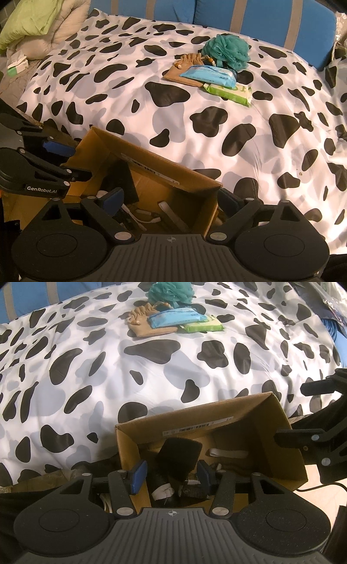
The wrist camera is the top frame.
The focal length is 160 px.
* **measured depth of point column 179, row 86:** 0.354 metres
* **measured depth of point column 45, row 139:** 0.180 metres
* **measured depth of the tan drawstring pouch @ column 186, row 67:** 0.392 metres
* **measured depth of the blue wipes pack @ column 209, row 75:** 0.330 metres
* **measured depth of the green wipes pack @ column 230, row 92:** 0.316 metres
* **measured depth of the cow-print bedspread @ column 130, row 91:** 0.348 metres
